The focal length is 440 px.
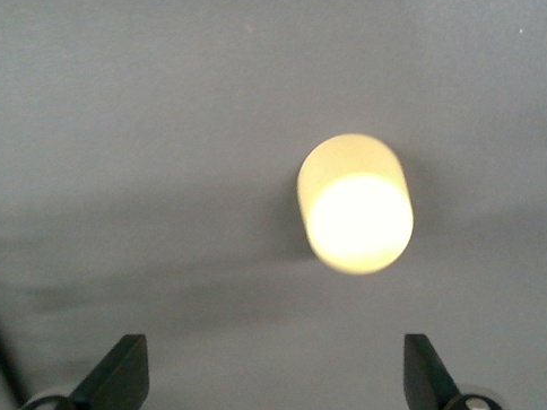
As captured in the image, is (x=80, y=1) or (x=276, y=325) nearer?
(x=80, y=1)

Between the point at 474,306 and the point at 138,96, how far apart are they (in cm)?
29.7

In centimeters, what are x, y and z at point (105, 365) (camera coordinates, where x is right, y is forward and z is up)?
(-4.9, 13.2, -4.7)

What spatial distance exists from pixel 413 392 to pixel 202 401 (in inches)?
11.26

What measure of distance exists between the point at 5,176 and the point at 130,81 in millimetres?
121

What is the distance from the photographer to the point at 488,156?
0.992ft

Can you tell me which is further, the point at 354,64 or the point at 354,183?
the point at 354,64

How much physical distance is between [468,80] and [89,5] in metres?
0.257

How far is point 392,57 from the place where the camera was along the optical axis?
0.940 ft

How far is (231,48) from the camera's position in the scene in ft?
0.956

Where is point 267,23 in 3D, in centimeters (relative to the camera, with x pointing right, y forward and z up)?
(-0.4, 28.5, 12.0)

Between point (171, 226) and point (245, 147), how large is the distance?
83 mm

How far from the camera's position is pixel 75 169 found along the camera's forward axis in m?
0.324

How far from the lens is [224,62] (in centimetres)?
29.5

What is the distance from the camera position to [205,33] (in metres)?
0.290

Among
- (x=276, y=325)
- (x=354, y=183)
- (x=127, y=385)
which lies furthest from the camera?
(x=276, y=325)

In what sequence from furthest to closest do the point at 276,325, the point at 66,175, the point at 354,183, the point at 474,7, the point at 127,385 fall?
the point at 276,325
the point at 66,175
the point at 474,7
the point at 354,183
the point at 127,385

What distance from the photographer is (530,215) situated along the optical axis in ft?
1.027

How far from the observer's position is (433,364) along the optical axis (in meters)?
0.123

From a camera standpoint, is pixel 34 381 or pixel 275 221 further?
pixel 34 381

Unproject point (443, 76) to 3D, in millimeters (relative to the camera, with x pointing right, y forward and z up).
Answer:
(115, 288, 87)

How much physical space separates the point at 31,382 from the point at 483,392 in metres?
0.383

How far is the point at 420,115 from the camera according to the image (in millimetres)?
297
